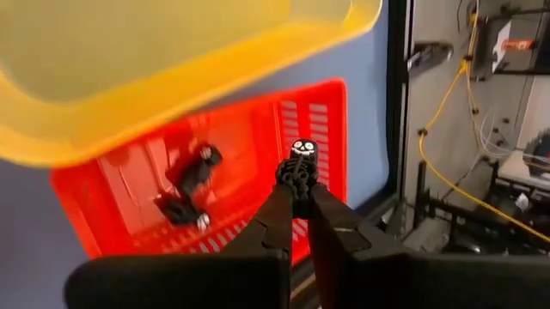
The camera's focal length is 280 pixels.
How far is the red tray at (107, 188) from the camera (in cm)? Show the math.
Real size ≈ 15.1 cm
Edge pixels: (77, 233), (345, 126)
Size in the image = √((345 - 77)² + (233 - 126)²) = 289 px
Depth = focal length × real size / size in the image = 280 × 15.1 / 289 = 14.6 cm
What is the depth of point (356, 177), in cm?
30.6
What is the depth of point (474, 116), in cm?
297.5
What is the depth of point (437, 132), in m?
2.495
